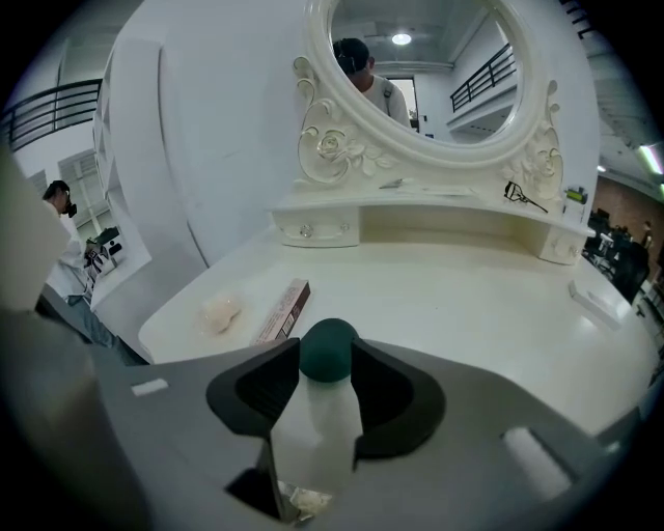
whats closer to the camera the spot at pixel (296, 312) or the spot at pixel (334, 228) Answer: The spot at pixel (296, 312).
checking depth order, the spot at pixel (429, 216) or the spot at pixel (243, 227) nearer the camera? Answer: The spot at pixel (429, 216).
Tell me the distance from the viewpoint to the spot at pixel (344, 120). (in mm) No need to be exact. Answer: 255 mm.
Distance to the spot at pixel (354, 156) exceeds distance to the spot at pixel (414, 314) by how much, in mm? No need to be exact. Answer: 147 mm.
